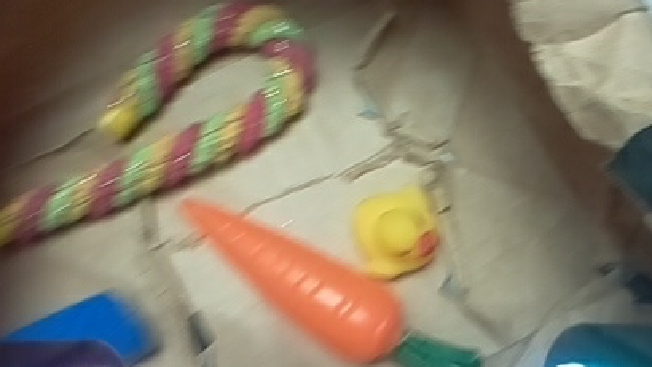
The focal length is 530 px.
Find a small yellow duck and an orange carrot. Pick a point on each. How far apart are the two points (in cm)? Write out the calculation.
Small yellow duck: at (396, 224), depth ~ 19.8 cm
Orange carrot: at (345, 308), depth ~ 18.8 cm
Difference in the image plane ~ 3.6 cm
Depth difference = 19.8 - 18.8 = 1.0 cm
Total distance = sqrt(difference in the image plane**2 + depth difference**2) = sqrt(3.6**2 + 1.0**2) = 3.7 cm
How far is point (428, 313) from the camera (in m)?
0.202
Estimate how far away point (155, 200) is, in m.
0.219
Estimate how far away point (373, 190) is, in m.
0.216
